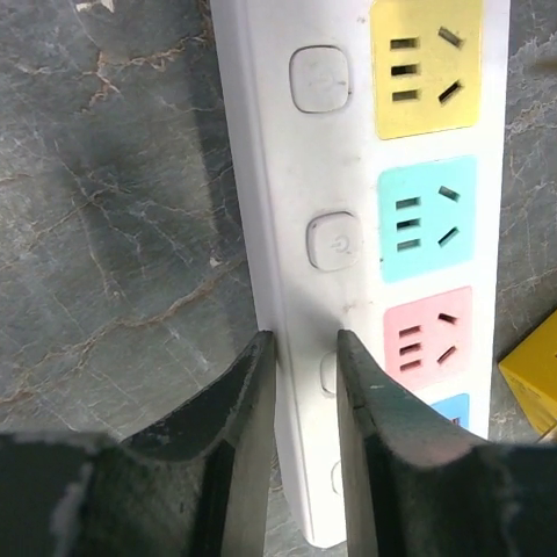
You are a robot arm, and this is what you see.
Of the right or left border of the picture, which does the white power strip sit nearer to?
[A] right [B] left
Answer: A
With x increasing rightward, is the step dx from the image centre to the white power strip positive?
[A] yes [B] no
Answer: A
